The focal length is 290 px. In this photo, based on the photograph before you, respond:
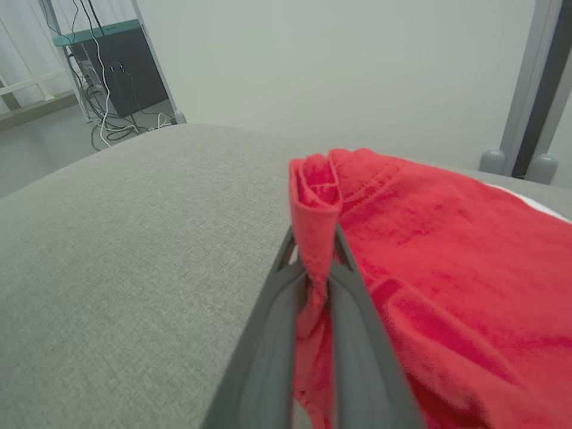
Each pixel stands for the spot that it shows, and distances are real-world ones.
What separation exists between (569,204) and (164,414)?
1.062 ft

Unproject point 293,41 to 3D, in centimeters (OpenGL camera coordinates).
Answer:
(2.0, 40.4, -70.6)

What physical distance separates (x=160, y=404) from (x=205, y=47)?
3.179ft

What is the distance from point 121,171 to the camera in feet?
1.261

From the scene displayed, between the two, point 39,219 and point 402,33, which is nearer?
point 39,219

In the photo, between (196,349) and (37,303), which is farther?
(37,303)

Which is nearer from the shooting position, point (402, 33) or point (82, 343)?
point (82, 343)

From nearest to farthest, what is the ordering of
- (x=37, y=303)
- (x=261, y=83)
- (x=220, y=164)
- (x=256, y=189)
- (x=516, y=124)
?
(x=37, y=303)
(x=256, y=189)
(x=220, y=164)
(x=516, y=124)
(x=261, y=83)

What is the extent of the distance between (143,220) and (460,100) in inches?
22.79

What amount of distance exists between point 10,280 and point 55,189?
15.9cm

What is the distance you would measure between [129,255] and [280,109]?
0.690 meters

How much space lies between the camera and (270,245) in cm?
22.2

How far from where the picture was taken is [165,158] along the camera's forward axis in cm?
40.4

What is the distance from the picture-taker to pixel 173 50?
1005 millimetres

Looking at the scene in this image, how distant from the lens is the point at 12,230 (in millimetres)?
306

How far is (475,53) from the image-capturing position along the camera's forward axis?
486 mm

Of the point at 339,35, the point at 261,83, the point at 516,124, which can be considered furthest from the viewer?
the point at 261,83

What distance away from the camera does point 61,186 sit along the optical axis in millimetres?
374

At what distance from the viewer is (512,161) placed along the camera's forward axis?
540 millimetres

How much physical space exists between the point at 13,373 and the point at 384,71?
2.259 feet

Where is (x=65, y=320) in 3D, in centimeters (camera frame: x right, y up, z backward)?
(-14.5, -7.0, -20.0)

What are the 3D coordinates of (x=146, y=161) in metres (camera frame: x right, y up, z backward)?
(-0.179, 0.067, -0.401)

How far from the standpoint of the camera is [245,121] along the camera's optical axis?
957 mm
